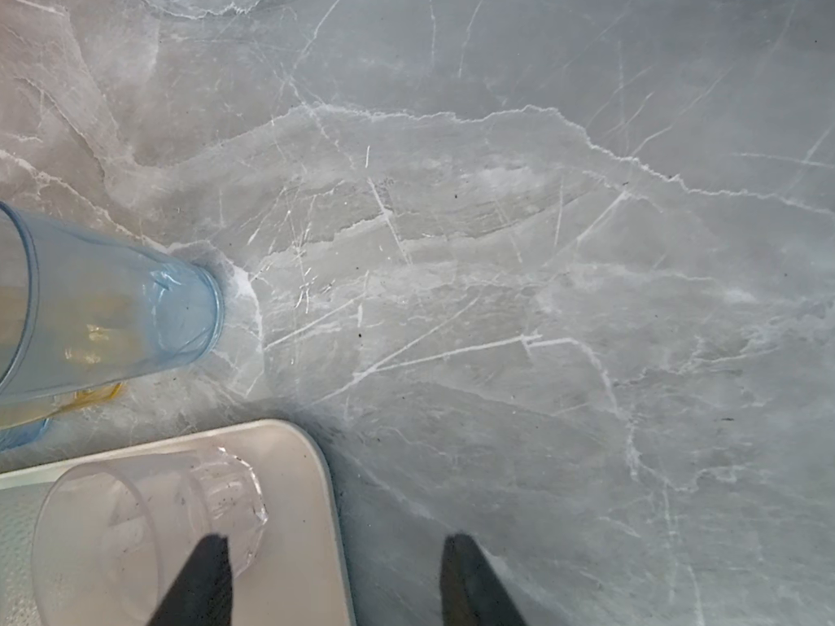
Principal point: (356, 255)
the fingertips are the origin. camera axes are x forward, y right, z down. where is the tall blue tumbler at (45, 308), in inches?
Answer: 4.9, -4.6, -1.1
